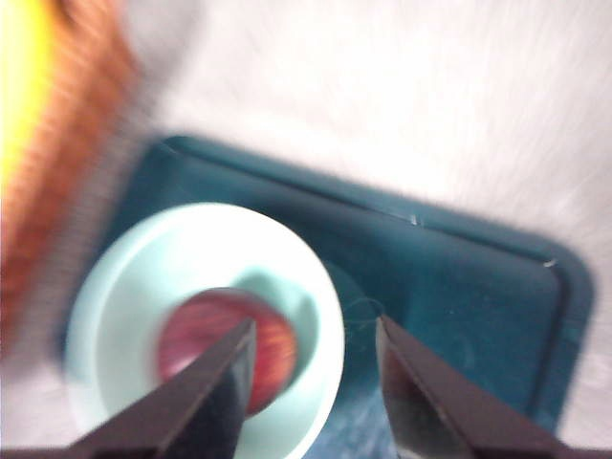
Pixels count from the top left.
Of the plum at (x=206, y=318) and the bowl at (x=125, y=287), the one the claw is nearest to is the plum.
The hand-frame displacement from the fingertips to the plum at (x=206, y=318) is 4.8 cm left, 3.3 cm down and 5.8 cm forward.
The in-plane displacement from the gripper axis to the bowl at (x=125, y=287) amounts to 9.3 cm left and 3.2 cm down.
